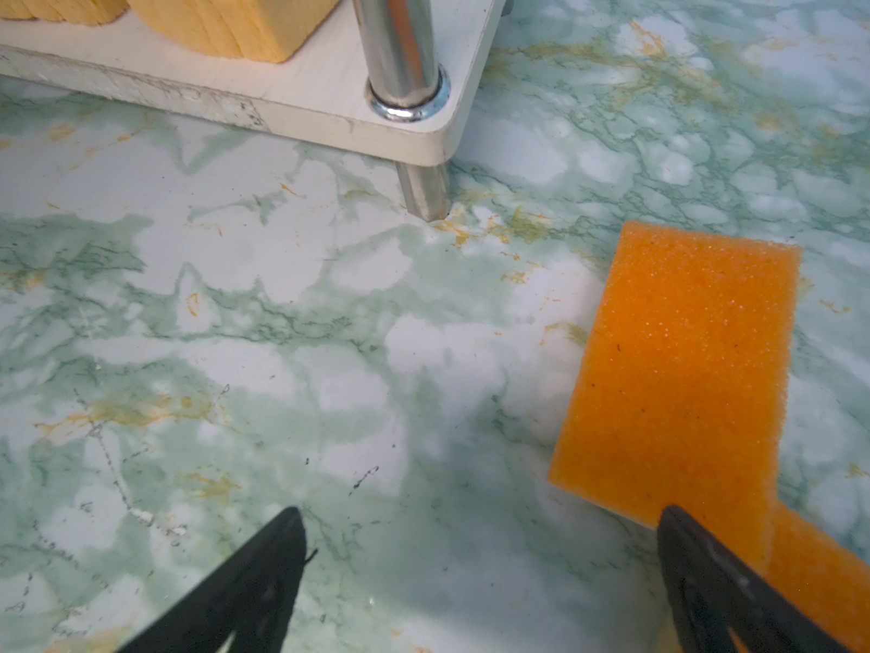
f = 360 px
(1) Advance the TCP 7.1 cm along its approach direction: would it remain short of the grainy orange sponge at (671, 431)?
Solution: no
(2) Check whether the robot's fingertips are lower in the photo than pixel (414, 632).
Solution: No.
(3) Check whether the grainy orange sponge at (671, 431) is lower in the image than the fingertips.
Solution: No.
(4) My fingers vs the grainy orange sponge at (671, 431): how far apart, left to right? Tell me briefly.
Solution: 7.0 cm to the right, approximately.
